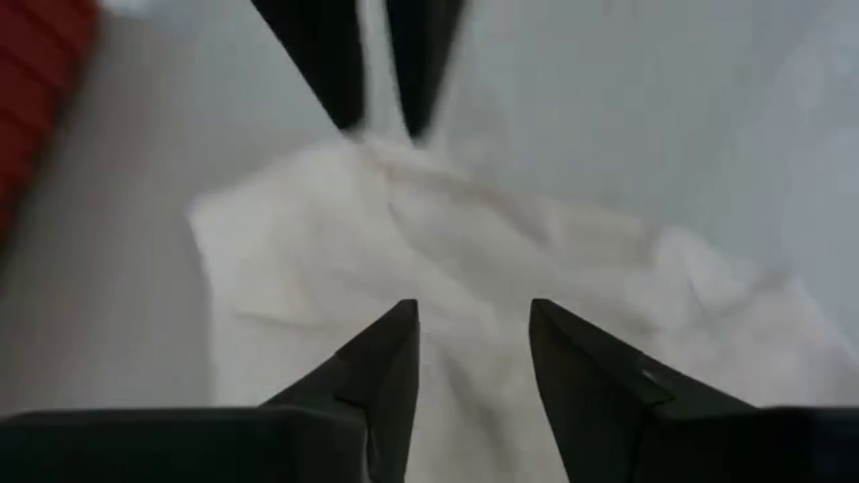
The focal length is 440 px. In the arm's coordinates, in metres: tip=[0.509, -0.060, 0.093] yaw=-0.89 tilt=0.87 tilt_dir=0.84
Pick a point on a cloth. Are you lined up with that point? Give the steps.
Cloth: pixel (359, 228)
Going straight down, the gripper lands at: (492, 380)
Offset right in the image ~ -0.059 m
Offset up in the image ~ 0.073 m
Image right, in the arm's axes = (cos(yaw), sin(yaw)) = (cos(-0.89), sin(-0.89)) = (0.629, -0.777)
Image up, in the arm's axes = (-sin(yaw), cos(yaw)) = (0.777, 0.629)
Move = offset right * image right + offset up * image up = -0.059 * (0.629, -0.777) + 0.073 * (0.777, 0.629) = (0.020, 0.092) m
Goal = tip + move = (0.509, -0.060) + (0.020, 0.092) = (0.529, 0.032) m
Distance to move = sqrt(0.020**2 + 0.092**2) = 0.094 m
Lined up (within 0.02 m)? 0.094 >= 0.02, so no
